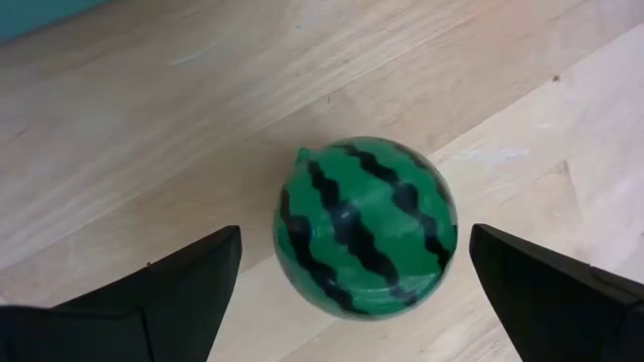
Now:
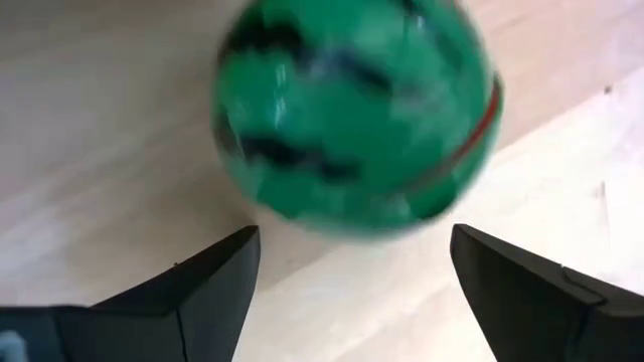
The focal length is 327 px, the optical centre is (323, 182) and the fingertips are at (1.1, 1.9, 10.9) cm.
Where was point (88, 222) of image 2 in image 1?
[116, 202]
